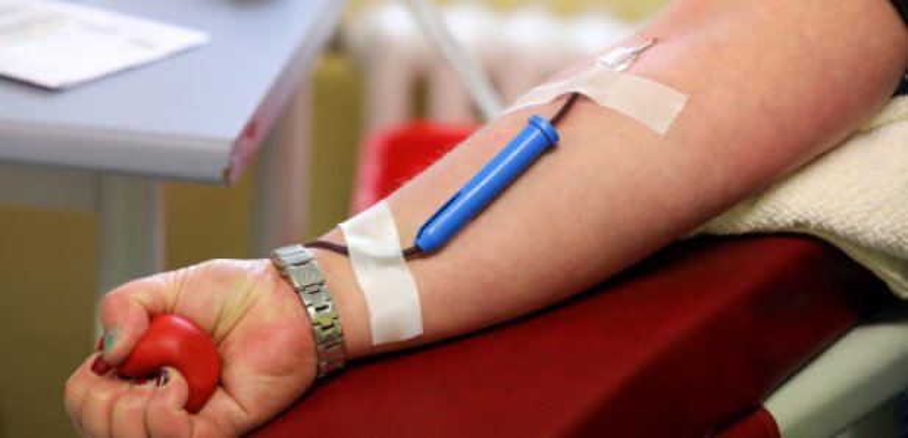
Operator: Could you estimate how far the tape strip on arm located at column 384, row 275 is from the camera (m)?
Robot: Roughly 0.887 metres.
Operator: Tell me how far into the scene the blue cannula sits, measured from the camera. [m]
Robot: Its depth is about 0.902 metres.
Operator: Between the blue cannula located at column 487, row 184 and the red stress ball located at column 178, row 356, how far is it (m)?
Robot: Roughly 0.172 metres in a straight line.
